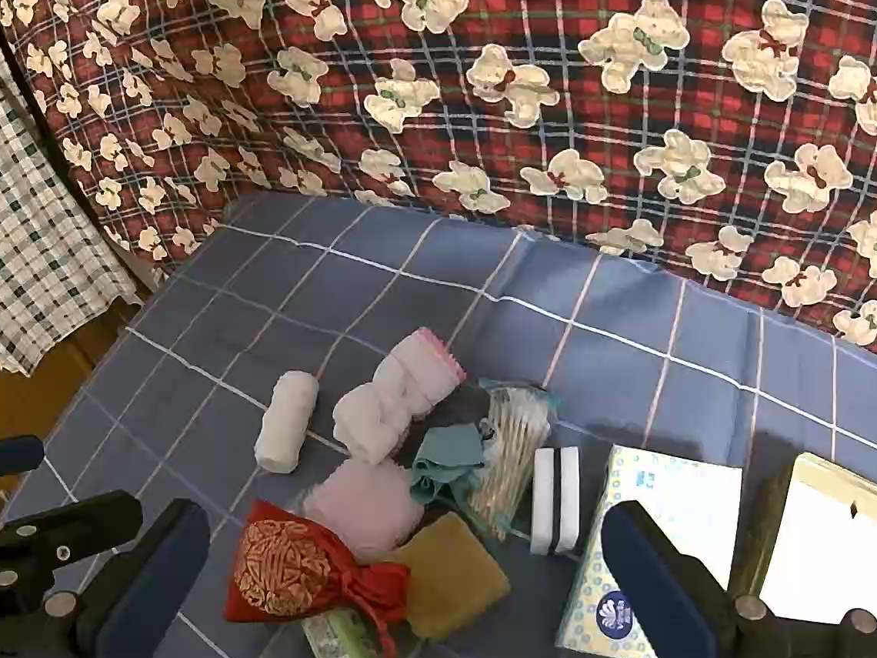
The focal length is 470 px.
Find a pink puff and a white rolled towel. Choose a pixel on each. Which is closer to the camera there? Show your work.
Pink puff: pixel (365, 507), depth ≈ 30.2 cm
White rolled towel: pixel (286, 411), depth ≈ 36.2 cm
Compare the depths: 30.2 < 36.2
Closer to the camera: pink puff
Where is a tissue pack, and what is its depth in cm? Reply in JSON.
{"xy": [689, 506], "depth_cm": 23.5}
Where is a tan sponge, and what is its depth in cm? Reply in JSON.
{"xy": [454, 576], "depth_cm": 25.7}
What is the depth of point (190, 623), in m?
0.30
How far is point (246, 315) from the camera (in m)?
0.47
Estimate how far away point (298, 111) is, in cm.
42.9
